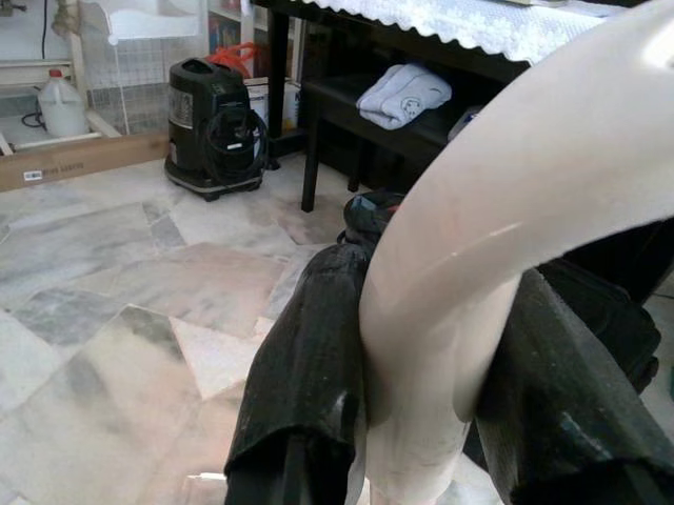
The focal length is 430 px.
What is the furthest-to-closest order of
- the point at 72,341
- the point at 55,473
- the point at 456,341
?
the point at 72,341 > the point at 55,473 > the point at 456,341

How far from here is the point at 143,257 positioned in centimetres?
122.9

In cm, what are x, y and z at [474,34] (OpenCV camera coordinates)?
(32.6, -50.1, 101.1)

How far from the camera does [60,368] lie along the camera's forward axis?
91.5cm

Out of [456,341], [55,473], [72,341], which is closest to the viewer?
[456,341]

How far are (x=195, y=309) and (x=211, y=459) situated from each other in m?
0.394

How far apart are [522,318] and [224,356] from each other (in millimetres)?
1010

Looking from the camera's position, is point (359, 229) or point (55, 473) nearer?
point (55, 473)

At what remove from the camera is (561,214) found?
0.065m

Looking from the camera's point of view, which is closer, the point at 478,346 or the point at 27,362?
the point at 478,346

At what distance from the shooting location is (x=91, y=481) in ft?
2.490

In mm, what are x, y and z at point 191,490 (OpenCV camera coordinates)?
(-261, 440, 768)

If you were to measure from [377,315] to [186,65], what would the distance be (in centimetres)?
158.7

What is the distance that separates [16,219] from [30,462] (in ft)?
2.672

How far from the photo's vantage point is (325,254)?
0.085m

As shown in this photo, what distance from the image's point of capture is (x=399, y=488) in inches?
3.60

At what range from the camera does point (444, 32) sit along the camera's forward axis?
1.050 metres

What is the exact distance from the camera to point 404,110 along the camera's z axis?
108.8 cm

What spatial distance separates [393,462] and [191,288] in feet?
3.757

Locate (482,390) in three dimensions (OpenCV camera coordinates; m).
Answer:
(0.023, 0.023, 0.066)

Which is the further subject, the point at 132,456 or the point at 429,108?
the point at 429,108

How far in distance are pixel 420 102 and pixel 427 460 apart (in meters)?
1.132

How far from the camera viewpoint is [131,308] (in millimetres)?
1072
